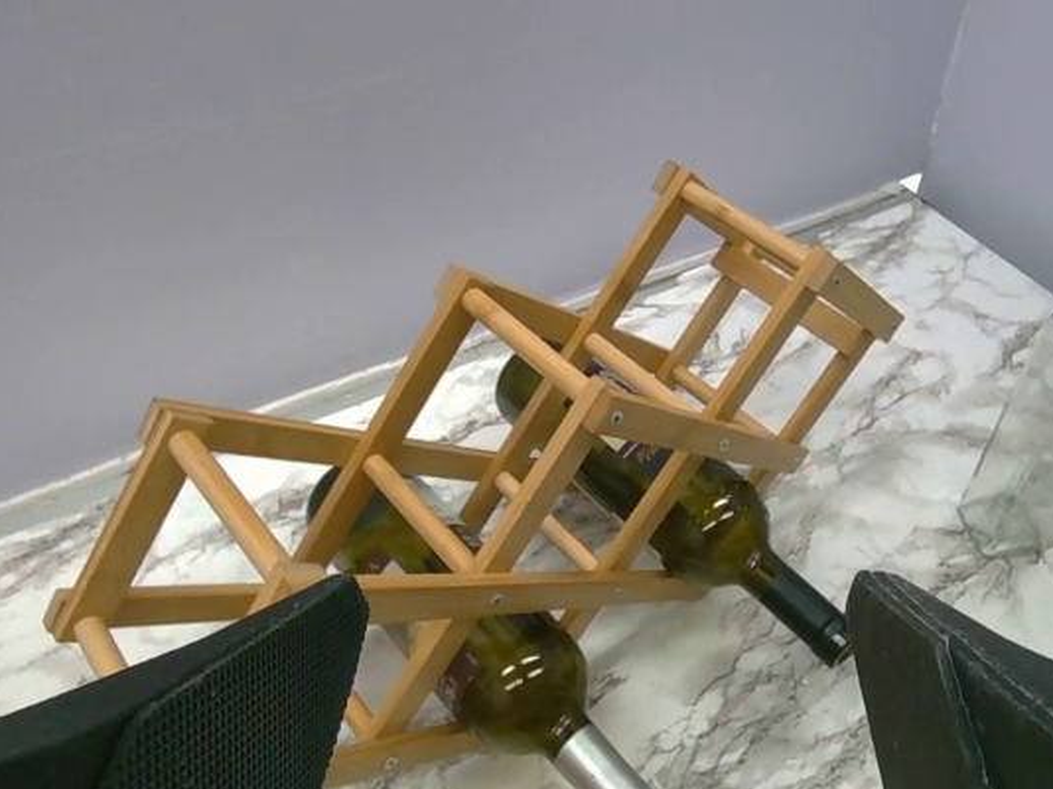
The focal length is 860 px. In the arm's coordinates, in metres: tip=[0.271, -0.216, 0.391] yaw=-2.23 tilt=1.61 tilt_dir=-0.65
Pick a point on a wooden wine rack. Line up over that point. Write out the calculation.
Wooden wine rack: pixel (693, 423)
Where the gripper would land: below the picture
Gap right in the picture ≈ 0.037 m
Gap up in the picture ≈ 0.226 m
Picture right, in the arm's axes = (cos(yaw), sin(yaw)) = (cos(-2.23), sin(-2.23)) = (-0.612, -0.790)
Picture up, in the arm's axes = (-sin(yaw), cos(yaw)) = (0.790, -0.612)
Move = gap right × picture right + gap up × picture up = 0.037 × (-0.612, -0.790) + 0.226 × (0.790, -0.612) = (0.156, -0.168) m
Goal = tip + move = (0.271, -0.216) + (0.156, -0.168) = (0.427, -0.384) m
Distance to move = √(0.156² + (-0.168)²) = 0.229 m
Lined up before the move (within 0.02 m)? 0.229 ≥ 0.02, so no
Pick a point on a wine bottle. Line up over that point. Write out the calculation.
Wine bottle: pixel (710, 543)
Where the gripper would land: below the picture
Gap right in the picture ≈ 0.053 m
Gap up in the picture ≈ 0.225 m
Picture right, in the arm's axes = (cos(yaw), sin(yaw)) = (cos(-2.23), sin(-2.23)) = (-0.612, -0.790)
Picture up, in the arm's axes = (-sin(yaw), cos(yaw)) = (0.790, -0.612)
Move = gap right × picture right + gap up × picture up = 0.053 × (-0.612, -0.790) + 0.225 × (0.790, -0.612) = (0.145, -0.180) m
Goal = tip + move = (0.271, -0.216) + (0.145, -0.180) = (0.416, -0.396) m
Distance to move = √(0.145² + (-0.180)²) = 0.231 m
Lined up before the move (within 0.02 m)? 0.231 ≥ 0.02, so no
